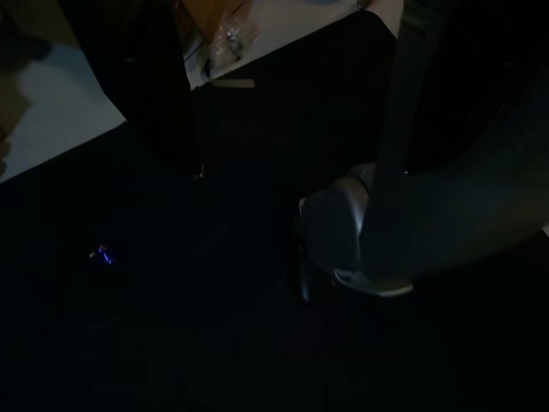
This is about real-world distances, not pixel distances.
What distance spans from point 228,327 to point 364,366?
0.227 metres

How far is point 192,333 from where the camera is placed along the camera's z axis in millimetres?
529

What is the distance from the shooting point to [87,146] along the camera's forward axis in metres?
0.580

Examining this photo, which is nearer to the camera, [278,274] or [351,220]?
[351,220]

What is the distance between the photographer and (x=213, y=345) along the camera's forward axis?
0.531 m

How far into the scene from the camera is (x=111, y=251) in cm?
54.0

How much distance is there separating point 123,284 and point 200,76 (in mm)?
398

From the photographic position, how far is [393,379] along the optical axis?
1.815 ft

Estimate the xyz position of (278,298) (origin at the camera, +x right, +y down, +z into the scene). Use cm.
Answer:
(0.4, 13.9, 56.9)

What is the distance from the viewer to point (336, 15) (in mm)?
750

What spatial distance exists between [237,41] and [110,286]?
1.683 feet

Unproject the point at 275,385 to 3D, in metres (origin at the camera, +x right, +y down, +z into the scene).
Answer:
(0.000, 0.268, 0.536)

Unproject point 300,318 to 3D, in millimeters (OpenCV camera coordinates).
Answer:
(41, 170, 565)

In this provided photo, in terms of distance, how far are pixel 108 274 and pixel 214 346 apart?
199 mm

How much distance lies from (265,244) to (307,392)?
0.245m

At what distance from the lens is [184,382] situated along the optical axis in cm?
51.4

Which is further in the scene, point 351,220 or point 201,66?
point 201,66

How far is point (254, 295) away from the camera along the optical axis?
1.853 feet

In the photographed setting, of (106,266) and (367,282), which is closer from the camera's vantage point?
(367,282)

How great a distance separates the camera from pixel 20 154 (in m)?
0.563

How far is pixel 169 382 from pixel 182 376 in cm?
2.0
